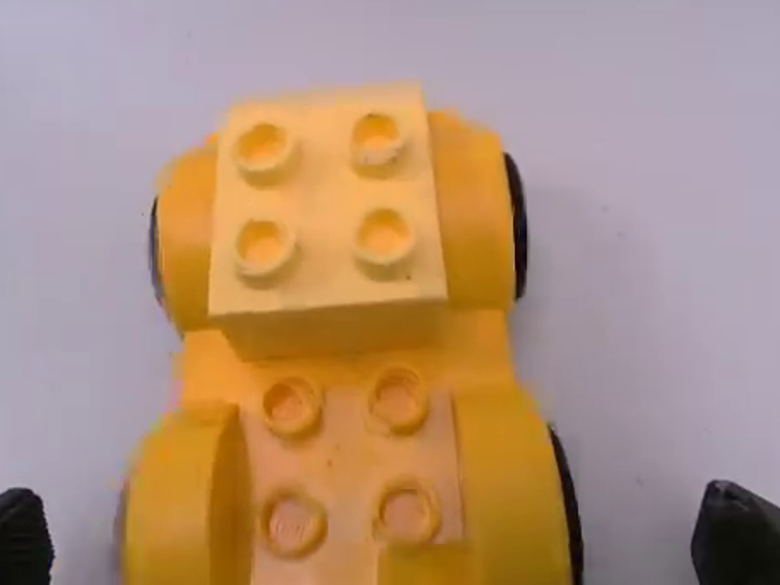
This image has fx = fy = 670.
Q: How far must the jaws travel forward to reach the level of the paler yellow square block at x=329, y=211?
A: ~0.019 meters
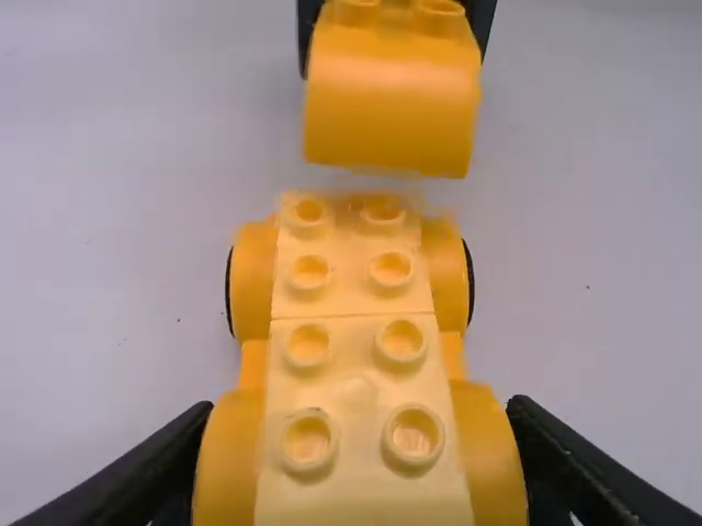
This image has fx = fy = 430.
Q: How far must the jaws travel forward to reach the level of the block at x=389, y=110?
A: ~0.016 meters
